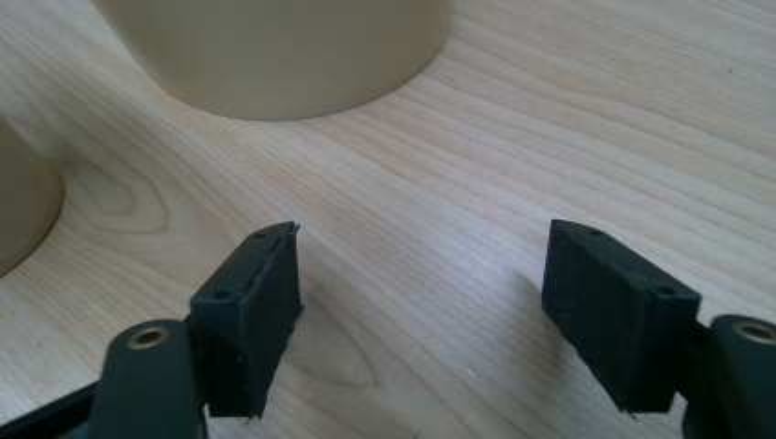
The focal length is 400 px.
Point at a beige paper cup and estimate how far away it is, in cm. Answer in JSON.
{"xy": [251, 59], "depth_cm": 11.5}
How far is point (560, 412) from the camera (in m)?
0.092
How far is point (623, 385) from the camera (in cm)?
6.3
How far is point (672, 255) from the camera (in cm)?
11.2
